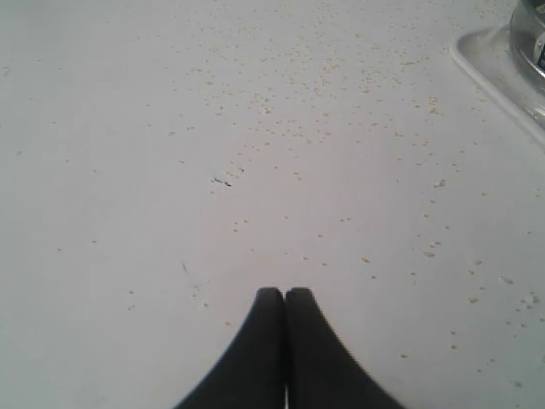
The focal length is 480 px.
The extra depth of point (436, 112) over point (110, 310) is 9.7 cm.
The extra depth of point (514, 237) over point (84, 379) is 4.1 cm.
From where the picture was taken, point (163, 375) is about 23.2 cm away.
The vector from point (84, 379) to point (163, 375) has a length of 3.7 cm.
The depth of point (464, 266) is 26.3 cm.
The camera sees point (470, 307) at a depth of 24.6 cm.
